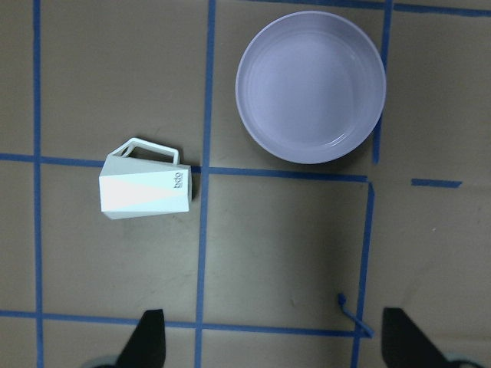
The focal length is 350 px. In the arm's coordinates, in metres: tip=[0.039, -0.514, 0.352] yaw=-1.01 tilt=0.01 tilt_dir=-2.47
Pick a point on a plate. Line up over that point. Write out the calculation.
Plate: at (311, 80)
Where the gripper would land: (255, 195)
Gap right in the picture ≈ 0.077 m
Gap up in the picture ≈ 0.161 m
Picture right, in the arm's axes = (cos(yaw), sin(yaw)) = (cos(-1.01), sin(-1.01)) = (0.532, -0.847)
Picture up, in the arm's axes = (-sin(yaw), cos(yaw)) = (0.847, 0.532)
Move = gap right * picture right + gap up * picture up = 0.077 * (0.532, -0.847) + 0.161 * (0.847, 0.532) = (0.177, 0.020) m
Goal = tip + move = (0.039, -0.514) + (0.177, 0.020) = (0.216, -0.494) m
Length of the move = sqrt(0.177^2 + 0.020^2) = 0.178 m
Already lined up (within 0.02 m)? 0.178 >= 0.02, so no
